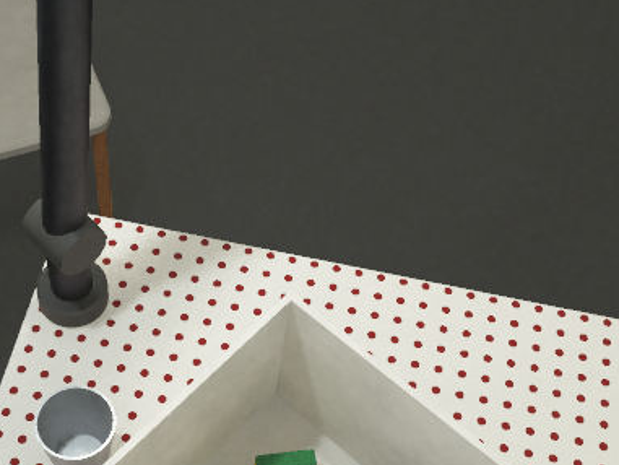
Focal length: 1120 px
Ranking the spot at <405, 334> and the spot at <397, 451> by distance from the camera, which comes out farther?
The spot at <405, 334>

So how far is the spot at <403, 325> from the cup at <75, 431>? No need to be exact.
0.4 m

Given the spot at <267, 335> and the spot at <403, 325>, return the one closer to the camera.
The spot at <267, 335>

